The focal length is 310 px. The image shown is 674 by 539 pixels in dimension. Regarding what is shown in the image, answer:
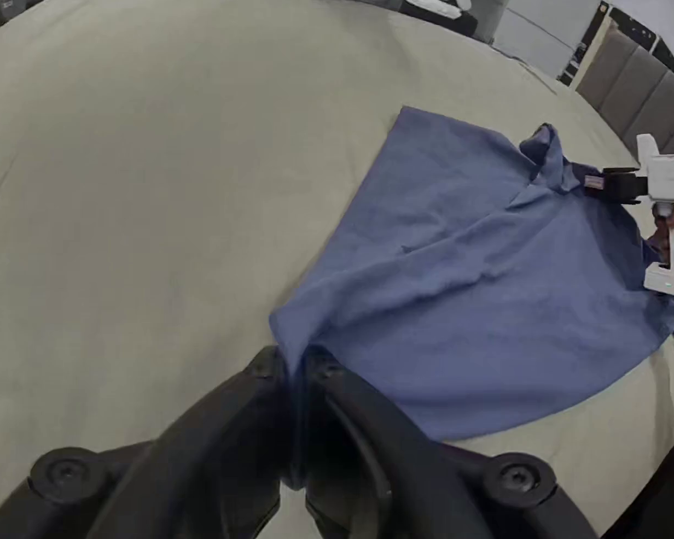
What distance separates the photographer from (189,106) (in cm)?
25.9

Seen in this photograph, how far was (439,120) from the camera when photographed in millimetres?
337

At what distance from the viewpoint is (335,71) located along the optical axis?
1.208 ft

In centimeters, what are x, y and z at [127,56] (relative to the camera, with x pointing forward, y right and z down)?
(28.4, -28.0, -28.3)

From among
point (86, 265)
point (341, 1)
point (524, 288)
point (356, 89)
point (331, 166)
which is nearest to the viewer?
point (86, 265)

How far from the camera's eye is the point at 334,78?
0.356m

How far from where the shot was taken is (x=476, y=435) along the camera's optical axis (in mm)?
169

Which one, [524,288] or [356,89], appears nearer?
[524,288]

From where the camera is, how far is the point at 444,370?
18.0 cm

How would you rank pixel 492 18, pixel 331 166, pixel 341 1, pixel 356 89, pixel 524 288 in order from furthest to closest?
pixel 492 18
pixel 341 1
pixel 356 89
pixel 331 166
pixel 524 288

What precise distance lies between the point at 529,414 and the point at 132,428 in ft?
0.804

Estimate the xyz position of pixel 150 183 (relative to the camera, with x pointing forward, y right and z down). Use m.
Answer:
(0.203, -0.142, -0.063)

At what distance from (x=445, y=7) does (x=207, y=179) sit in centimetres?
301.5

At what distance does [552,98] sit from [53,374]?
110.6cm

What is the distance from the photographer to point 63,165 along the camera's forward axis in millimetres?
184

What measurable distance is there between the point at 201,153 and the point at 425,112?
0.271 metres

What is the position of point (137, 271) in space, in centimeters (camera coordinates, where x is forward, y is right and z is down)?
(17.0, -12.4, 0.5)

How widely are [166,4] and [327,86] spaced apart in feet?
1.521

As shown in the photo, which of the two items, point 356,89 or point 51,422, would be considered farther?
point 356,89

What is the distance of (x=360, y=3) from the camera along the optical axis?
674 millimetres

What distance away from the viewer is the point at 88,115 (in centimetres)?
21.8

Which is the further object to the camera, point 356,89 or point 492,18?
point 492,18

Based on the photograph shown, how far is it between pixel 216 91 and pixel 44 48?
1.261ft
